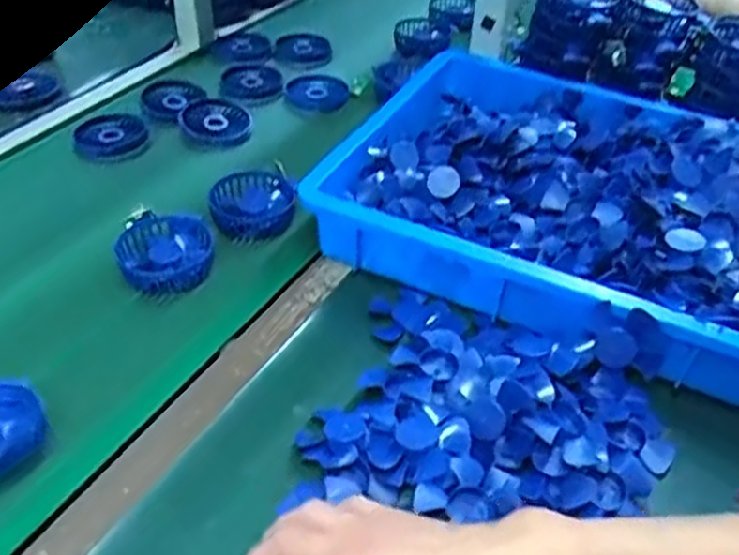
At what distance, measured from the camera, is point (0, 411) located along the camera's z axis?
20.70 inches

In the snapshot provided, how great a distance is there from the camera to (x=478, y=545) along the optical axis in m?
0.344

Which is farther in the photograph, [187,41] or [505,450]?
[187,41]

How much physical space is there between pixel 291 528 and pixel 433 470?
0.446 feet

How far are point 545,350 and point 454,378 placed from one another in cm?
8.0

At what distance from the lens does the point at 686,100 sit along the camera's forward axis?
35.83 inches

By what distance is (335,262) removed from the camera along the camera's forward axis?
27.72 inches

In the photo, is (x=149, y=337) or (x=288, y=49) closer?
(x=149, y=337)

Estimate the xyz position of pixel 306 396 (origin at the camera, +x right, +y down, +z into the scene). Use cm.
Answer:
(-5.1, 9.5, 57.7)

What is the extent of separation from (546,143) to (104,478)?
1.843 ft

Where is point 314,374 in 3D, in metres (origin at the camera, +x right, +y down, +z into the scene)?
(-0.045, 0.080, 0.594)

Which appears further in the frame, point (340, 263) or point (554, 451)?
point (340, 263)

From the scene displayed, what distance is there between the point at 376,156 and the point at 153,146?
31.6cm

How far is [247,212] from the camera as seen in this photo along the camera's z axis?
0.736 m

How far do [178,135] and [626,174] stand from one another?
0.535 m

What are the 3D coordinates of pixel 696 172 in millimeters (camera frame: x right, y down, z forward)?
(323, -104, 709)

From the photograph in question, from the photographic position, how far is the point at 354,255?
67.9 centimetres

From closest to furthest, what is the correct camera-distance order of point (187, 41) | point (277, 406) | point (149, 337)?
1. point (277, 406)
2. point (149, 337)
3. point (187, 41)

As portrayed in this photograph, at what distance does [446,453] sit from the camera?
508 mm

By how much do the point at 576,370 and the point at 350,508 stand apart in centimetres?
26.0

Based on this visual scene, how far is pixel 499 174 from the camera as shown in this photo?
77.9 cm

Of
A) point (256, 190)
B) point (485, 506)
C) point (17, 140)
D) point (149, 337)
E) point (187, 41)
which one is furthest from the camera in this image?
point (187, 41)

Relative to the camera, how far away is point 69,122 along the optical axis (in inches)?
34.90
